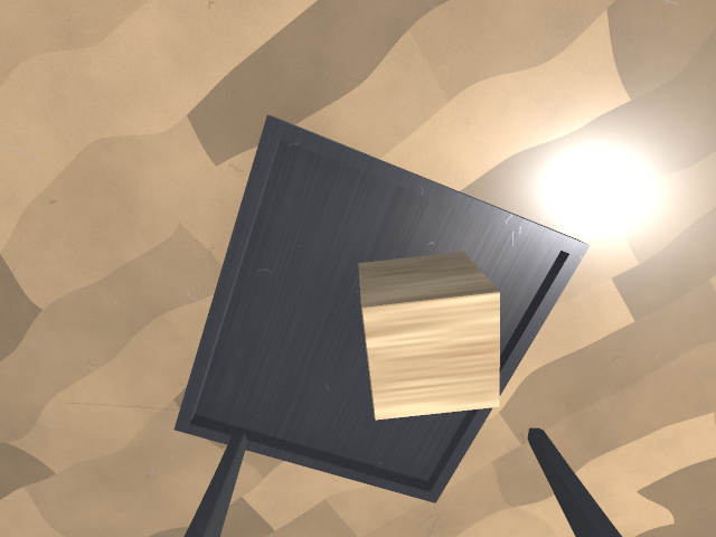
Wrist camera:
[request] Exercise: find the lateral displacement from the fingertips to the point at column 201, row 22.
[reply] 2.8 inches to the left.
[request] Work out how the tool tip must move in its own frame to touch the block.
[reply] 0.7 inches to the right; 0.8 inches up; 1.1 inches forward.
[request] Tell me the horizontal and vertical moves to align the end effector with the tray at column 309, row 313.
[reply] 1.3 inches to the left; 0.2 inches up.
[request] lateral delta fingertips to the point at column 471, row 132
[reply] 1.6 inches to the right.
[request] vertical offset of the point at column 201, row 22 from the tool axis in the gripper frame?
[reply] 5.2 inches up.
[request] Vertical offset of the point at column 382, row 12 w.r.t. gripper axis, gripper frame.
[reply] 5.3 inches up.
